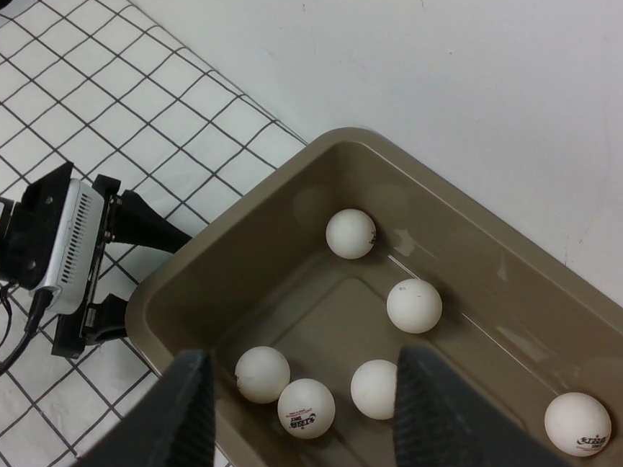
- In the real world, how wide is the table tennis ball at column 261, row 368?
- ~3.7 centimetres.
